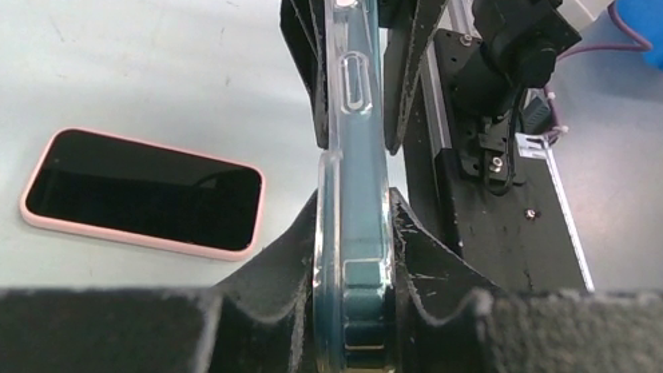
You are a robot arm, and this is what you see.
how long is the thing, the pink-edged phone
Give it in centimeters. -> around 15.1 cm
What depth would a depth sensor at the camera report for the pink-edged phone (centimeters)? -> around 35.2 cm
